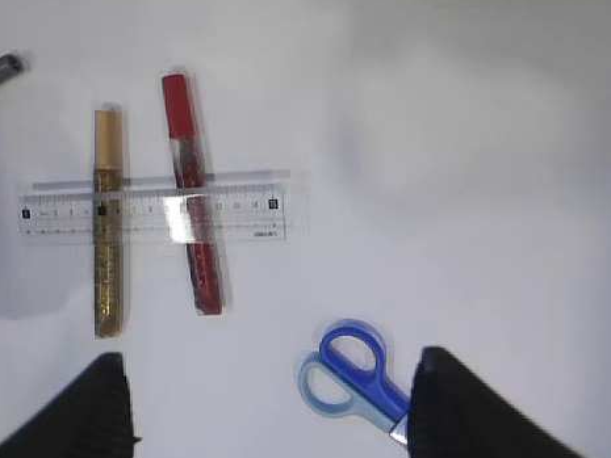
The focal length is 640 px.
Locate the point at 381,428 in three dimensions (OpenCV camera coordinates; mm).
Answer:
(39, 102, 334)

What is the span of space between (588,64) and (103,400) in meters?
0.268

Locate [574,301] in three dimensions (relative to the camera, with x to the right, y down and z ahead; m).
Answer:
(0.124, 0.033, 0.306)

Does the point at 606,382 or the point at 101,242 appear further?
the point at 101,242

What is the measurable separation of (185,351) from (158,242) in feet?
0.212

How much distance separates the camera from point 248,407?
1.178 ft

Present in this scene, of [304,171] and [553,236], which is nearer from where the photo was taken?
[553,236]

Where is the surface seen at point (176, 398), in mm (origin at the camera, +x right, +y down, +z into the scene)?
(-75, 99, 371)

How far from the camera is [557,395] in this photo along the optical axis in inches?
12.33

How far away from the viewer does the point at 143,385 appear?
0.377m

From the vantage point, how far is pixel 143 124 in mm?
356

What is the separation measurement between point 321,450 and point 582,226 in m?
0.175

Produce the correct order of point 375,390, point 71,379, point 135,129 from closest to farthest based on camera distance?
point 375,390 → point 135,129 → point 71,379

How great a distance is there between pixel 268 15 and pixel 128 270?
163 mm

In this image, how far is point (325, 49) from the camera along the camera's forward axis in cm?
32.4

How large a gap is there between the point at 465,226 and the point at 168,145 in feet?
0.536

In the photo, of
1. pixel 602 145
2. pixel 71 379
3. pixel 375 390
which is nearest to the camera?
pixel 602 145

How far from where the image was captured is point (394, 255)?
326 millimetres

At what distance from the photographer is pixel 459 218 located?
1.036 feet

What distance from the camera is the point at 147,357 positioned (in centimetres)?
37.3

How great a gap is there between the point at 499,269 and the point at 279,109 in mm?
135

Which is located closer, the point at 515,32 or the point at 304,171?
the point at 515,32

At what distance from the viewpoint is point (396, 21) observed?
31.3cm
